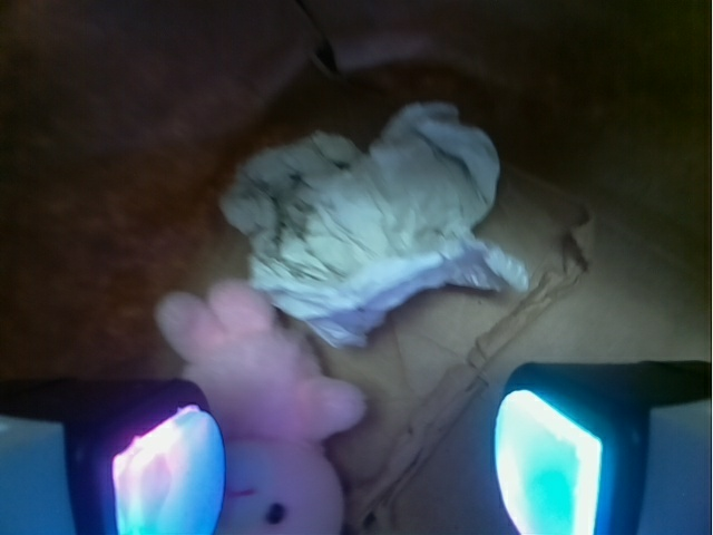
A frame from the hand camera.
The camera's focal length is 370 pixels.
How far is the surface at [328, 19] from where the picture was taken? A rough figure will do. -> about 90 millimeters
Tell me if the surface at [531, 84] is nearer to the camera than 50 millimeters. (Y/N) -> N
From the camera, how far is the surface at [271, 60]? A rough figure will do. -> about 96 millimeters
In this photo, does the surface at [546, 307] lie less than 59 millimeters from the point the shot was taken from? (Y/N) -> N
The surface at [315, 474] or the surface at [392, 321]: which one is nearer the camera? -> the surface at [315, 474]
